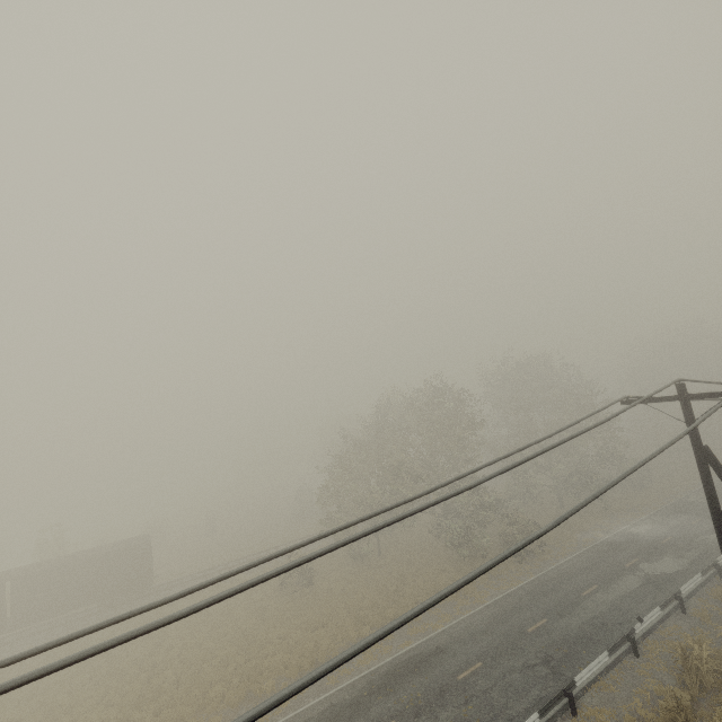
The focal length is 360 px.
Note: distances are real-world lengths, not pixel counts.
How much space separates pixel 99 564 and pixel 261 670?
18827mm

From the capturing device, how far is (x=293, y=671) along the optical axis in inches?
746

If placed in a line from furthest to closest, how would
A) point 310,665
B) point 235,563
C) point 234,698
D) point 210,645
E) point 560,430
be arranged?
point 235,563 → point 210,645 → point 310,665 → point 234,698 → point 560,430

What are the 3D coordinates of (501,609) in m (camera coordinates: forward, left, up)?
(21.66, -8.43, -14.92)

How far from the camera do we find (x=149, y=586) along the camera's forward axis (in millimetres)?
31703

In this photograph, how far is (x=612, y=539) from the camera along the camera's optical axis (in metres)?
28.7

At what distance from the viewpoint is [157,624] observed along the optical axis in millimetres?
3266

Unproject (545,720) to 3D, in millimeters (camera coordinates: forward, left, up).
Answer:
(14023, -7165, -13958)

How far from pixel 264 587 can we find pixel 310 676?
33.2 meters

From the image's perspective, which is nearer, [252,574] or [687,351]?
[252,574]

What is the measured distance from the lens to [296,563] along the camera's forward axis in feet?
13.0

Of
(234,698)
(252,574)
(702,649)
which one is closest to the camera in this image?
(702,649)

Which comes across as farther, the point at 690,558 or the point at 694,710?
the point at 690,558

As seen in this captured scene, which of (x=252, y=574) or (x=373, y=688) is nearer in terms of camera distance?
(x=373, y=688)

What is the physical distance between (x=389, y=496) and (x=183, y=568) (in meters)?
25.2

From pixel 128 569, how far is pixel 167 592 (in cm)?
409

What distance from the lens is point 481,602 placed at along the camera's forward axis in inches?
902

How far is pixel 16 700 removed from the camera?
20781 mm

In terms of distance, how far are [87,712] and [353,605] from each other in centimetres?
1506

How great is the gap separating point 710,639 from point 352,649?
2427 centimetres

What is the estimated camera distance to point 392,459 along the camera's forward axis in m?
32.0

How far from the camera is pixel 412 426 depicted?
110 feet
